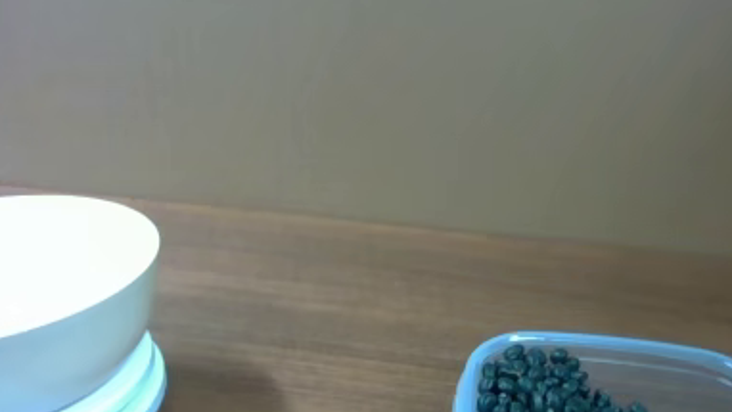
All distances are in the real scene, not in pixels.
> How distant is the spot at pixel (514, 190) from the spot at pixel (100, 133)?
0.425 m
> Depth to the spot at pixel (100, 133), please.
0.679 m
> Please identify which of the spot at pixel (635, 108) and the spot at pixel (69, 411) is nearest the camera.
The spot at pixel (69, 411)
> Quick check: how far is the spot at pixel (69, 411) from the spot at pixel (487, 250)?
0.380 m
